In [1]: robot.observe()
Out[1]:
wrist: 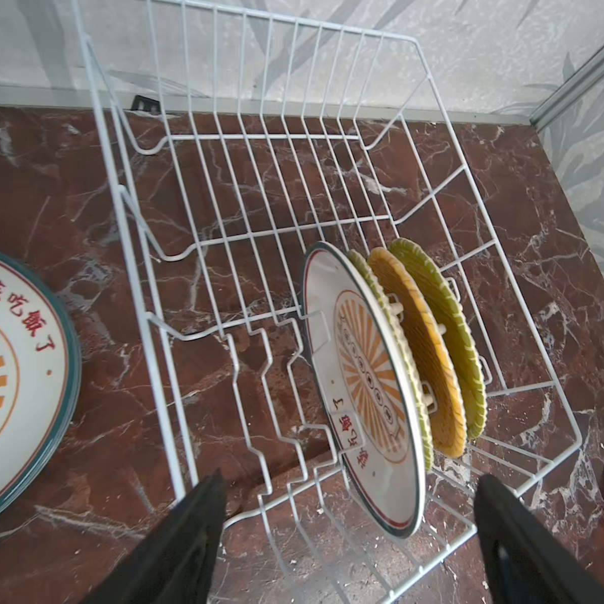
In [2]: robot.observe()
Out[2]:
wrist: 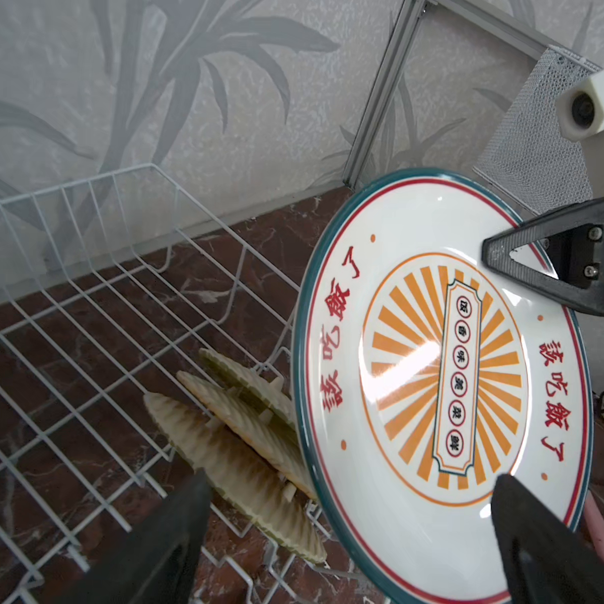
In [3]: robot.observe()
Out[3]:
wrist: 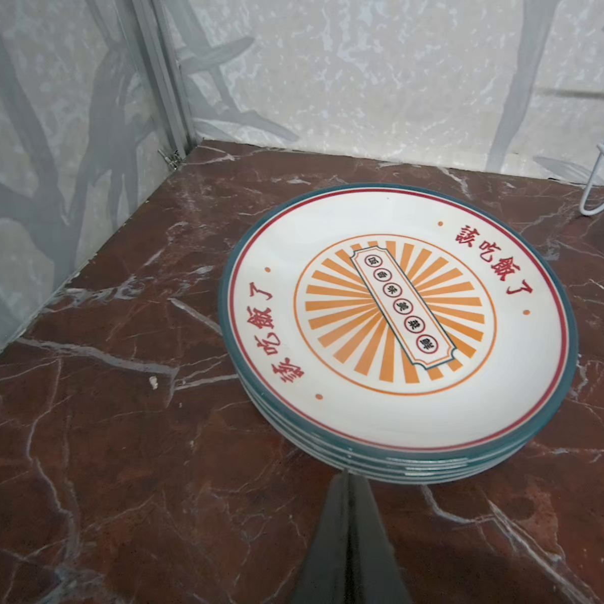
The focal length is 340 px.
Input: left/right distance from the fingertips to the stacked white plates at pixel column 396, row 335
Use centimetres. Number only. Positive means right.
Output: 2.7
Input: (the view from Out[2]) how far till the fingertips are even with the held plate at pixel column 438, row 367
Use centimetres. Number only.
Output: 8.4
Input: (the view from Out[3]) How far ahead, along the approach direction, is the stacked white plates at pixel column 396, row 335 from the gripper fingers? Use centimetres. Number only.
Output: 10.4
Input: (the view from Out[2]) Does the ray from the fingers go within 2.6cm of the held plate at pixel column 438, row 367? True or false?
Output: false
